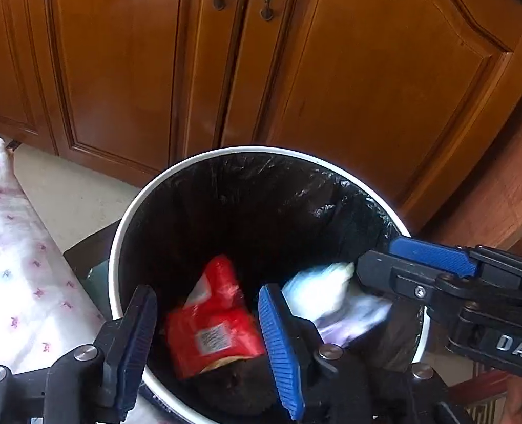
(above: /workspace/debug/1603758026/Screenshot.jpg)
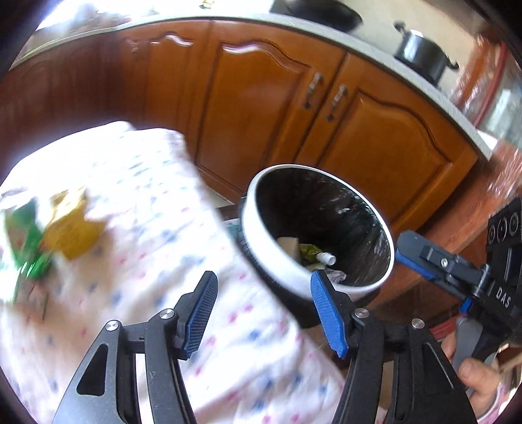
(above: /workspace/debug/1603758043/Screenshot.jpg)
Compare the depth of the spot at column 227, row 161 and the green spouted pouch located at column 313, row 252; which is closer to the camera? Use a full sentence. Comparing the spot at column 227, row 161 and the green spouted pouch located at column 313, row 252, the smaller distance from the camera belongs to the green spouted pouch located at column 313, row 252.
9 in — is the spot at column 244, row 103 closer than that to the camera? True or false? False.
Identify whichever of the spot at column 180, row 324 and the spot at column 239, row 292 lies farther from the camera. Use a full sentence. Ranking the spot at column 180, row 324 and the spot at column 239, row 292 by depth, the farther comes out as the spot at column 239, row 292.
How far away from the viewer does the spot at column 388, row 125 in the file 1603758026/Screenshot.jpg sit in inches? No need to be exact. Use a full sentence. The range from the camera to the spot at column 388, row 125 in the file 1603758026/Screenshot.jpg is 19 in.
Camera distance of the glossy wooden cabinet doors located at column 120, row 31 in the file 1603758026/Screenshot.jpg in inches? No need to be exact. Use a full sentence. The camera's distance to the glossy wooden cabinet doors located at column 120, row 31 in the file 1603758026/Screenshot.jpg comes out to 18 in.
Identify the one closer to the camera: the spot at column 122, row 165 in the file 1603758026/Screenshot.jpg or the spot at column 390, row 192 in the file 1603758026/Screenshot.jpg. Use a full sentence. The spot at column 122, row 165 in the file 1603758026/Screenshot.jpg and the spot at column 390, row 192 in the file 1603758026/Screenshot.jpg differ in depth, and the closer of them is the spot at column 390, row 192 in the file 1603758026/Screenshot.jpg.
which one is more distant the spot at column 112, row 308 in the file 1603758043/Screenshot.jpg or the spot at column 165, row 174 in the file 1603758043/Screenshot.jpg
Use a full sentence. Of the spot at column 112, row 308 in the file 1603758043/Screenshot.jpg and the spot at column 165, row 174 in the file 1603758043/Screenshot.jpg, the one with the larger depth is the spot at column 165, row 174 in the file 1603758043/Screenshot.jpg.
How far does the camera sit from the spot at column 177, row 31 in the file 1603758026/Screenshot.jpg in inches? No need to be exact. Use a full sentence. The depth of the spot at column 177, row 31 in the file 1603758026/Screenshot.jpg is 17 in.
